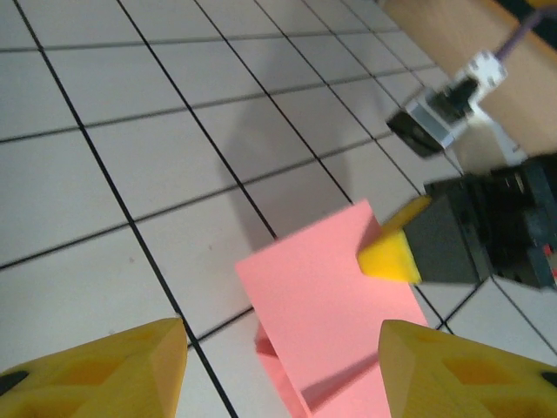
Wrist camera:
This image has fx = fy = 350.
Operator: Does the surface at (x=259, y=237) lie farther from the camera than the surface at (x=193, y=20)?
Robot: no
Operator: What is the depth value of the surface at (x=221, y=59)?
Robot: 15.8 in from the camera.
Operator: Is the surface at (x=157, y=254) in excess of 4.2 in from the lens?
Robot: yes
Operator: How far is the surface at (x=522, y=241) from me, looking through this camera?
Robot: About 7.3 in.
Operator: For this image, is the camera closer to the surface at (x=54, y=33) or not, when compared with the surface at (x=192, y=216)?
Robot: no
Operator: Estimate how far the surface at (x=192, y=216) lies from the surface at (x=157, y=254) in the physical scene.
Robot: Close to 1.7 in.
